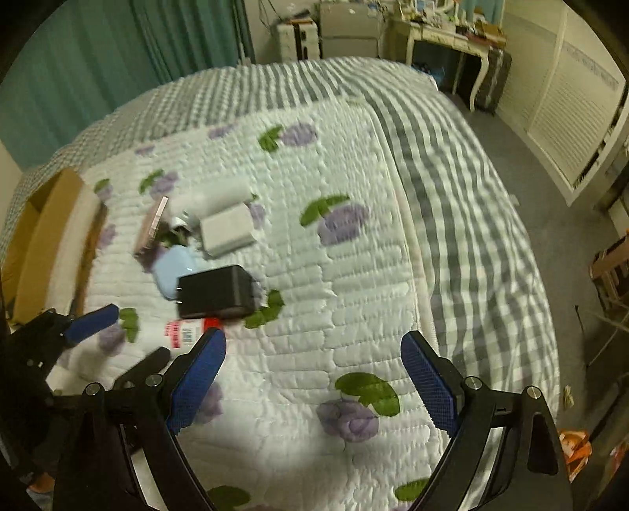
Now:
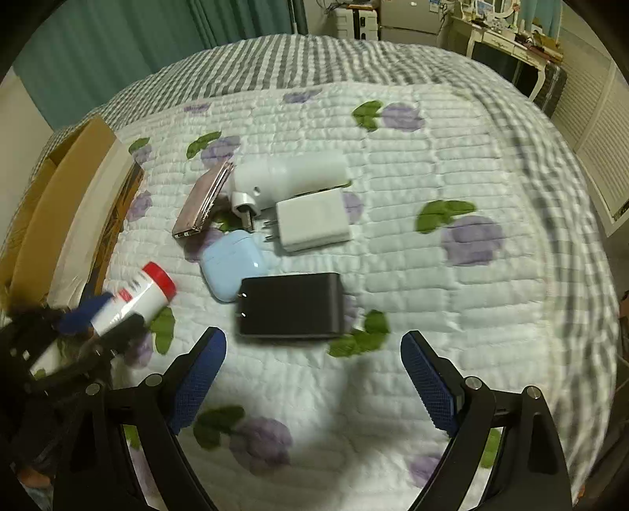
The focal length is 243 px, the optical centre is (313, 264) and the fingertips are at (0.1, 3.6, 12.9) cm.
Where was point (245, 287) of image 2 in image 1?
[180, 283]
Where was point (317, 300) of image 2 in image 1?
[225, 285]
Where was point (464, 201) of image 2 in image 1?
[341, 195]
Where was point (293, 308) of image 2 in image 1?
[210, 293]
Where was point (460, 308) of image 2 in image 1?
[332, 278]
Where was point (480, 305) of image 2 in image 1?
[348, 273]
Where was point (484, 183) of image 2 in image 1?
[362, 176]
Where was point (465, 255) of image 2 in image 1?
[334, 236]
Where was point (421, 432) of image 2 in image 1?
[313, 381]
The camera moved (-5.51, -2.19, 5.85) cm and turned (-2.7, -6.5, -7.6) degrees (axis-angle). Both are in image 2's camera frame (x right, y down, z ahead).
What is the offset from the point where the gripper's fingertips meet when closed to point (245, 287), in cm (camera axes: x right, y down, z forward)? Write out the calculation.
Match in image 1: (180, 283)
Lens distortion: too large to triangulate
Estimated depth ~ 14.9 cm
Right of the camera ~ -4.3 cm
Down from the camera ~ 1.5 cm
Offset = (right, down, depth) - fingertips = (-4.3, 1.5, 14.9) - (0.1, 3.6, 12.9) = (-4.4, -2.1, 2.0) cm
Between the fingers? no
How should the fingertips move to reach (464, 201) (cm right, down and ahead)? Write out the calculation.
Match in image 1: (341, 195)
Lens distortion: too large to triangulate
Estimated depth ~ 15.4 cm
Right of the camera ~ 11.4 cm
Down from the camera ~ -4.7 cm
Offset = (right, down, depth) - fingertips = (11.4, -4.7, 15.4) - (0.1, 3.6, 12.9) = (11.3, -8.3, 2.5) cm
Between the fingers? no
